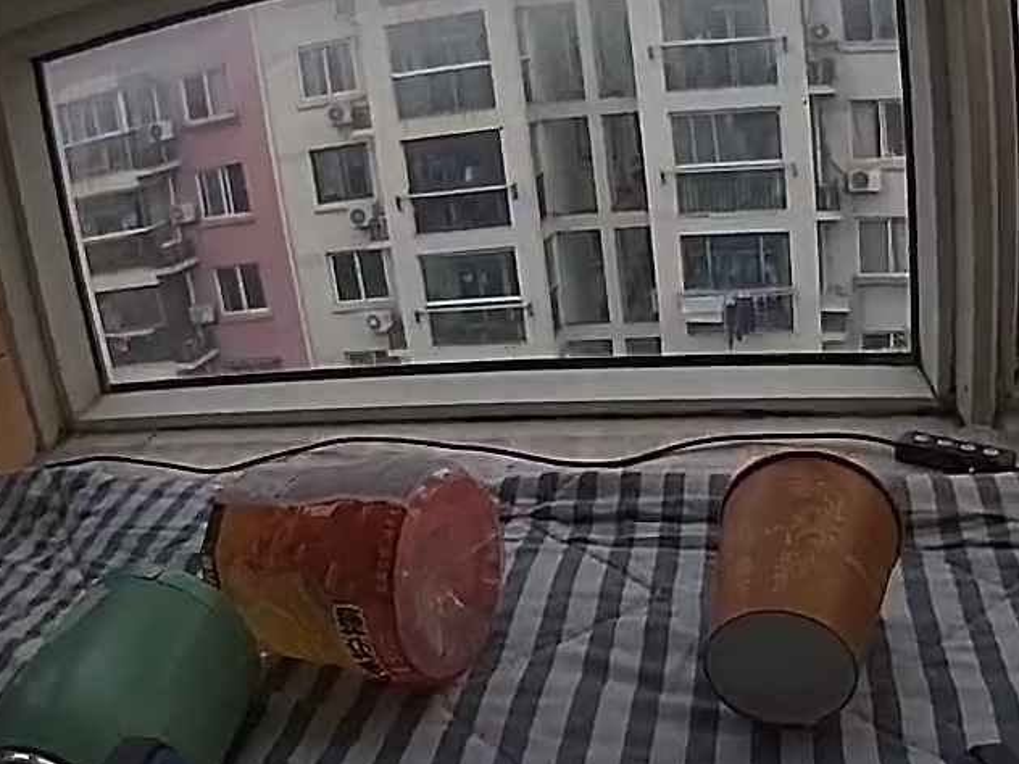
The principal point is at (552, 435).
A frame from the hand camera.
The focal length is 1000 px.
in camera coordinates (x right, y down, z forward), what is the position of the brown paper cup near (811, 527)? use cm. [8.8, 1.9, 34.2]
